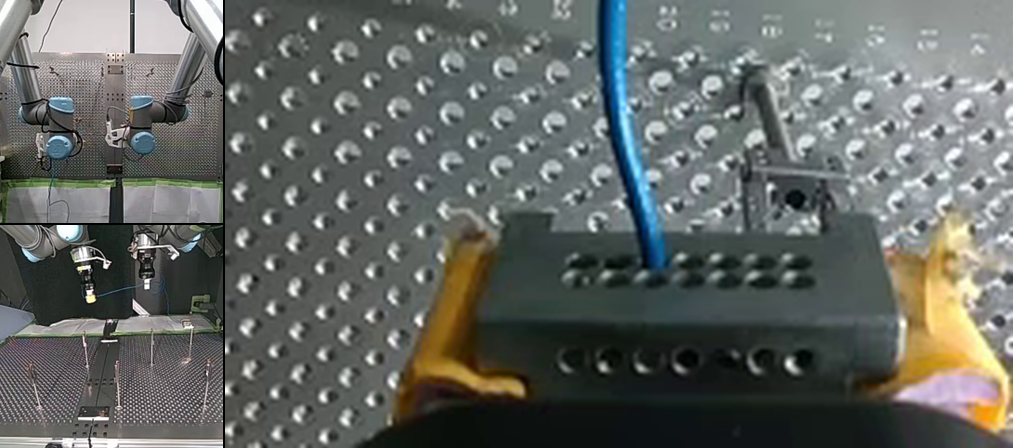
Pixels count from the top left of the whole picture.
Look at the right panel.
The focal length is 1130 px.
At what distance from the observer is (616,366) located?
11.8 centimetres

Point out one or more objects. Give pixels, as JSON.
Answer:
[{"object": "dark grey rectangular connector", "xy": [681, 291]}]

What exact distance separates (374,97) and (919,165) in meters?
0.216

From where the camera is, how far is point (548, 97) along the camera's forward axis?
441 mm

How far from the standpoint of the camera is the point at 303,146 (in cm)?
45.4

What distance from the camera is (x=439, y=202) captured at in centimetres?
45.8

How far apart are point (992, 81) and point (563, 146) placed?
169mm

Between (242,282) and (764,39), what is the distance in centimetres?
23.6

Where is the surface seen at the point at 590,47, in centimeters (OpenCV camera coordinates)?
(-1.1, -6.8, 43.5)

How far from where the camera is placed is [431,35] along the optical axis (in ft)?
1.434

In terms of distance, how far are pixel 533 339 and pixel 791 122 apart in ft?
1.113

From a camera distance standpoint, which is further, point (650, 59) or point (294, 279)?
point (294, 279)

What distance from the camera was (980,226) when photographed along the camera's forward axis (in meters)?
0.457

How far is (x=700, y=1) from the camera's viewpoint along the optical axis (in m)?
0.426

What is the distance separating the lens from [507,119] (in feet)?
1.469

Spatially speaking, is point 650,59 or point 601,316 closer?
point 601,316

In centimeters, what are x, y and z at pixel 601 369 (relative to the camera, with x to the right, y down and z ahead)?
(-0.2, 1.5, 11.8)

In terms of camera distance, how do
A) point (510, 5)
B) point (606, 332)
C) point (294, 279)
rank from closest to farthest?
point (606, 332) < point (510, 5) < point (294, 279)
